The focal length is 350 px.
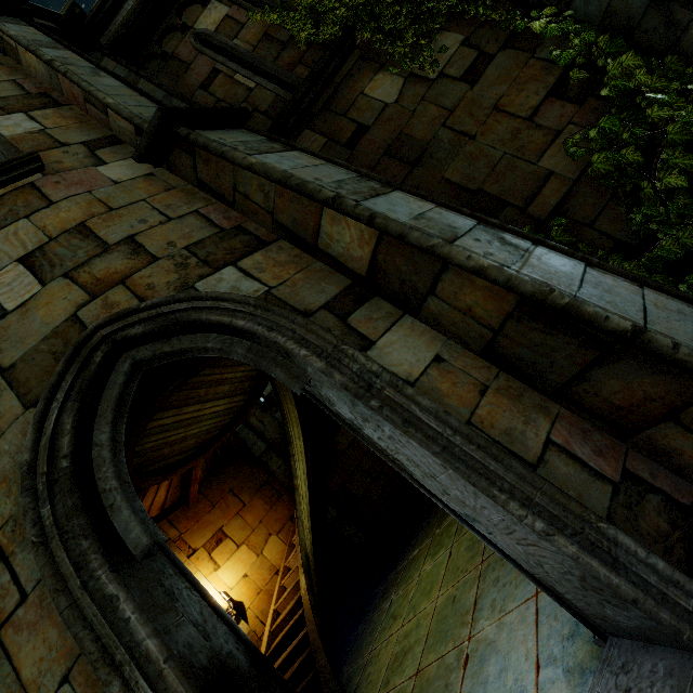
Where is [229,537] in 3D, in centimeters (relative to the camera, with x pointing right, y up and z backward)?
(-325, -529, -959)

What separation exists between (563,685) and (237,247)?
421cm

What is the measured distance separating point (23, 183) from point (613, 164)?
571 cm

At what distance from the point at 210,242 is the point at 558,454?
3112mm

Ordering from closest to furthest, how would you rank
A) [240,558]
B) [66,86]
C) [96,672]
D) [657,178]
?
[96,672]
[657,178]
[66,86]
[240,558]

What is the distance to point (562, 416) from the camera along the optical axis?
92.2 inches

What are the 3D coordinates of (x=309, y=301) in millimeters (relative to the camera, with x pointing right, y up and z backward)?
(-294, 353, -2725)

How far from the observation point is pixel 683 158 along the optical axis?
3.26 meters

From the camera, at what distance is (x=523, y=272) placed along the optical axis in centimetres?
221

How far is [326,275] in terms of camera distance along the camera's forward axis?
2.96 meters

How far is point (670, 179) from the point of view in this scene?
10.7 feet

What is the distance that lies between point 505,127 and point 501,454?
403 cm

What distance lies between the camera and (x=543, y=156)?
395 centimetres

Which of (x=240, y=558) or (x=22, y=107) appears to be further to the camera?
(x=240, y=558)

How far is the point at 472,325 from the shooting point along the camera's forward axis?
2480mm

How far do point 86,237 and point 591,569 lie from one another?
13.7 ft

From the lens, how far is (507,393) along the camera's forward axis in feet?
7.89

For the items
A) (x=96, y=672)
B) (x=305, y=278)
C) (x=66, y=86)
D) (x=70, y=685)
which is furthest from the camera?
(x=66, y=86)

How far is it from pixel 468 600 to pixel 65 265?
577 cm

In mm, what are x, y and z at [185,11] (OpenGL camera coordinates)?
(-2750, 5731, -5926)

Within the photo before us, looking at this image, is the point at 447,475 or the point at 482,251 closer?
the point at 447,475

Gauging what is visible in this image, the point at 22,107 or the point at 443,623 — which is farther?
the point at 443,623

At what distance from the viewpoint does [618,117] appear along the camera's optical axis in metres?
3.80
